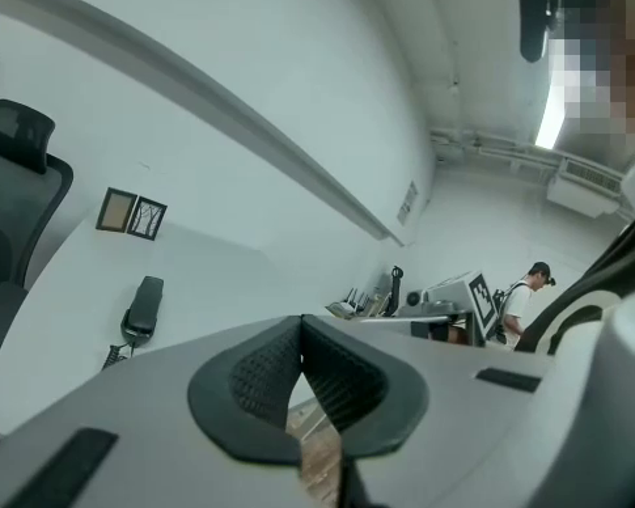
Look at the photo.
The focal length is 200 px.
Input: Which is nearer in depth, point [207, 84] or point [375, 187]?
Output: Point [207, 84] is nearer the lens.
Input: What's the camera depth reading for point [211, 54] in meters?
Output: Looks like 0.510 metres.
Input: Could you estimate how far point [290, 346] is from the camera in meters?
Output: Roughly 0.098 metres.
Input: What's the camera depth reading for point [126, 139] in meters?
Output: 0.542 metres.
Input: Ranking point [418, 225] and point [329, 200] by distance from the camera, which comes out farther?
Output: Farther: point [418, 225]
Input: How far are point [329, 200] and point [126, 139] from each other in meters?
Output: I'd say 1.394 metres.
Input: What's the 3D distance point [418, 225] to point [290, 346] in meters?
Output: They're about 3.113 metres apart.
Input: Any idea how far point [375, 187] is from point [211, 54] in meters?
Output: Around 1.566 metres.
